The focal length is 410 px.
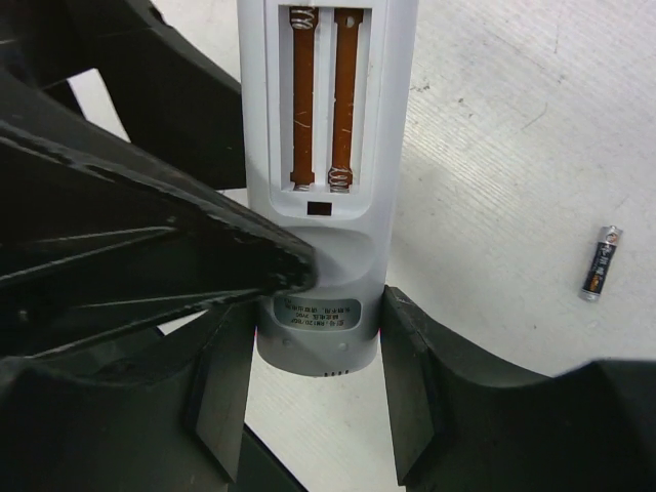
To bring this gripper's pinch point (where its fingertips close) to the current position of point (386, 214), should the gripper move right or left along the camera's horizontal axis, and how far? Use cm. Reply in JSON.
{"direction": "right", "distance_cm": 2.0}

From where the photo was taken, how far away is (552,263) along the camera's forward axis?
0.779 feet

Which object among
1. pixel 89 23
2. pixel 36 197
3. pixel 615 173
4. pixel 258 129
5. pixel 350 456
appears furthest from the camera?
pixel 350 456

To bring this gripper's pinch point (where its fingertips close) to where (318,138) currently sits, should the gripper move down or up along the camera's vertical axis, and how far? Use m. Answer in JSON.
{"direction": "up", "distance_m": 0.047}

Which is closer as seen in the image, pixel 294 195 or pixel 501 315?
pixel 294 195

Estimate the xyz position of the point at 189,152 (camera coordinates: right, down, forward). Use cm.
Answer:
(-5.3, -3.6, 15.5)

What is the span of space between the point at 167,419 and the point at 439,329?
0.065 m

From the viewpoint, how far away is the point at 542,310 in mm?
240

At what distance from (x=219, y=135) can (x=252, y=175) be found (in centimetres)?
4.8

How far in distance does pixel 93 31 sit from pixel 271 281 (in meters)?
0.107

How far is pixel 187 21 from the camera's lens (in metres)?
0.312

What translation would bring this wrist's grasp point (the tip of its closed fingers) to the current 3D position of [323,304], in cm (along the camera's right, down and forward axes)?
(0.2, 0.0, -2.5)

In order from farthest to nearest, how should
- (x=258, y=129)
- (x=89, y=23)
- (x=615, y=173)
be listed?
(x=615, y=173), (x=89, y=23), (x=258, y=129)

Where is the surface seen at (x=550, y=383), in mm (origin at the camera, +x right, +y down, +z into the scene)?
(23, 14, 41)

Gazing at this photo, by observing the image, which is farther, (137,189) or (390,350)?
(390,350)

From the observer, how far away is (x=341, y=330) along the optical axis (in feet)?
0.421

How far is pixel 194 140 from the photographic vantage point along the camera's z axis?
15.2 cm

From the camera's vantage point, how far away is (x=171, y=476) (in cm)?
7.0

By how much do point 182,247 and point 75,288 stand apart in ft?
0.099

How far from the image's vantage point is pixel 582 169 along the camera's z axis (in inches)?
9.13

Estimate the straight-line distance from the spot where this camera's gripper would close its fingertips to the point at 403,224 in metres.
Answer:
0.131

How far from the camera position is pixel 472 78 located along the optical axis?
0.819 ft

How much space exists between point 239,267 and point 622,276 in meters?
0.229

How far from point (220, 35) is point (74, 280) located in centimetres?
26.6

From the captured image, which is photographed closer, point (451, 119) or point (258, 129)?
point (258, 129)

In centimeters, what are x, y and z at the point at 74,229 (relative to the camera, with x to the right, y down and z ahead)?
(-5.6, -0.3, 8.9)

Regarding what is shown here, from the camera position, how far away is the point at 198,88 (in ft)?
0.460
